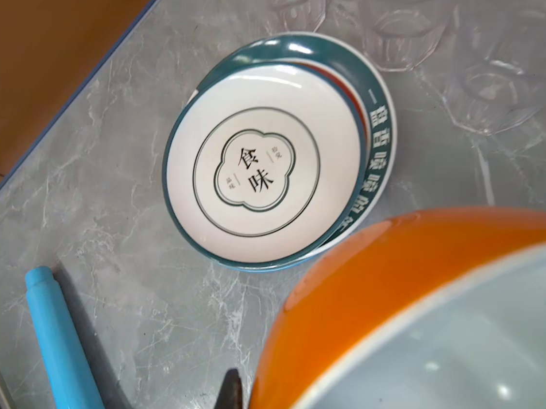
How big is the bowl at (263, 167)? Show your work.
Real size ≈ 17.7 cm
Opposite edges: (212, 257), (313, 72)
Apparent size = √((313 - 212)² + (257 - 72)²) = 211 px
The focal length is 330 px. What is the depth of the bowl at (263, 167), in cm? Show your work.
Distance = focal length · real size / apparent size = 330 · 17.7 / 211 = 27.7 cm
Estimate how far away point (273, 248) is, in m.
0.264
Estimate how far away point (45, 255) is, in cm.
38.0
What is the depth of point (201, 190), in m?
0.301
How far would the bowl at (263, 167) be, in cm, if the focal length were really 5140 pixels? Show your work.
Distance = focal length · real size / apparent size = 5140 · 17.7 / 211 = 431.2 cm
